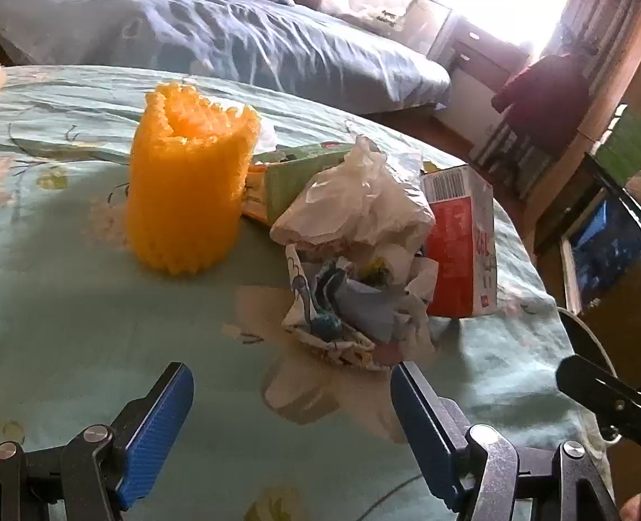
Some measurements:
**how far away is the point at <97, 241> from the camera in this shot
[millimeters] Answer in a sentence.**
It's about 147 millimeters away.

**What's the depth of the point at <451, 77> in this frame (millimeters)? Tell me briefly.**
Estimated at 2299 millimeters.

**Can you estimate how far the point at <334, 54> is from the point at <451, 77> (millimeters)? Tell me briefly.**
About 2159 millimeters, straight-line.

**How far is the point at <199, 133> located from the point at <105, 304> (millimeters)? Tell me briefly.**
roughly 84 millimeters

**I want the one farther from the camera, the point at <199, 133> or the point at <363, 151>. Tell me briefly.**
the point at <363, 151>

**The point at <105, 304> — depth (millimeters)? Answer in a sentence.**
The point at <105, 304> sits about 128 millimeters away.

